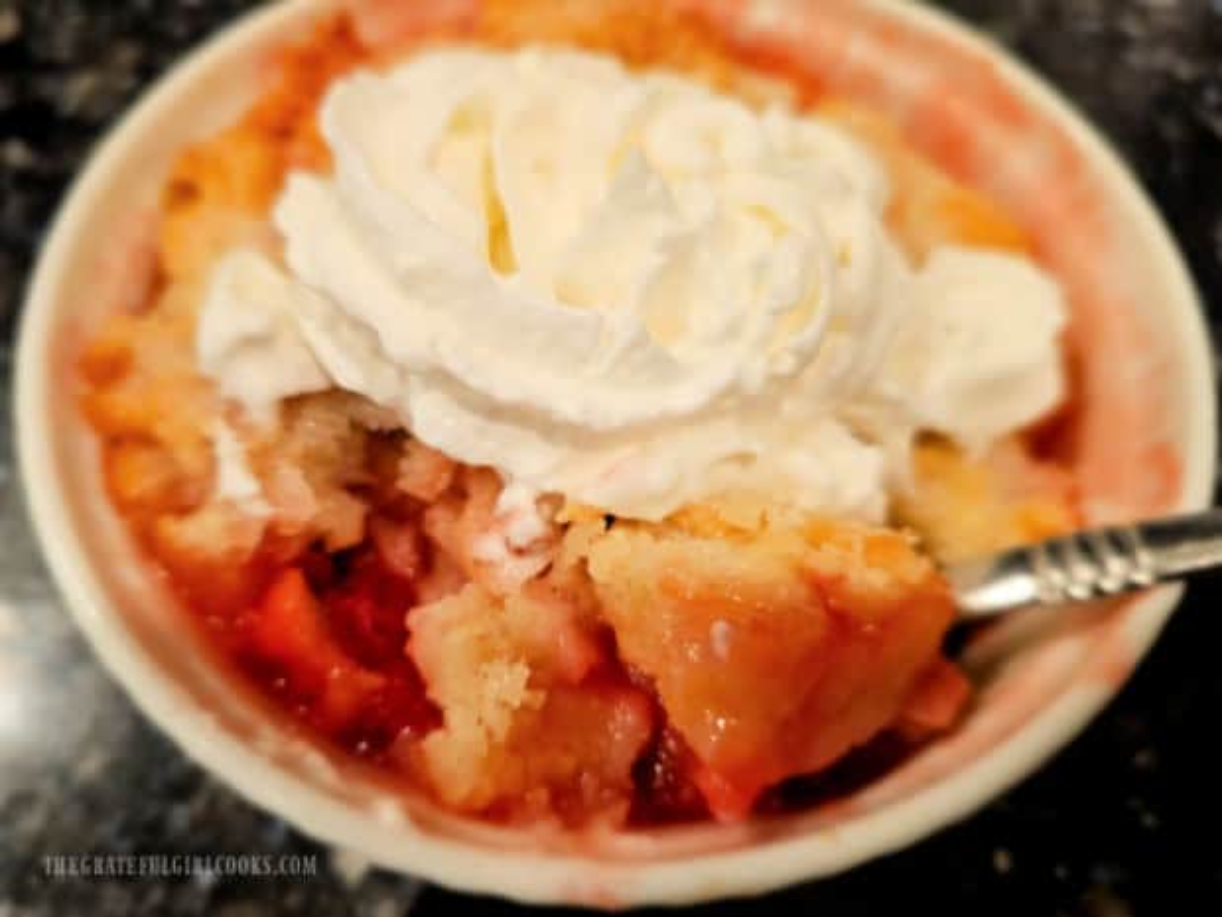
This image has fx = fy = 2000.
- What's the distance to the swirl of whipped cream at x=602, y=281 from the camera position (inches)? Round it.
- Around 9 inches.
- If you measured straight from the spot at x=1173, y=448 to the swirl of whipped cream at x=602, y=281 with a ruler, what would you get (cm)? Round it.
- 8 centimetres or so.
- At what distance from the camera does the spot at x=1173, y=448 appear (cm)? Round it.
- Maybe 25 centimetres.
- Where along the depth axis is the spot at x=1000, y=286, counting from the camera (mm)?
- That's 259 millimetres.
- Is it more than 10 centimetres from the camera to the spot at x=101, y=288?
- Yes
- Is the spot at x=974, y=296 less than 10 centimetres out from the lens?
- No
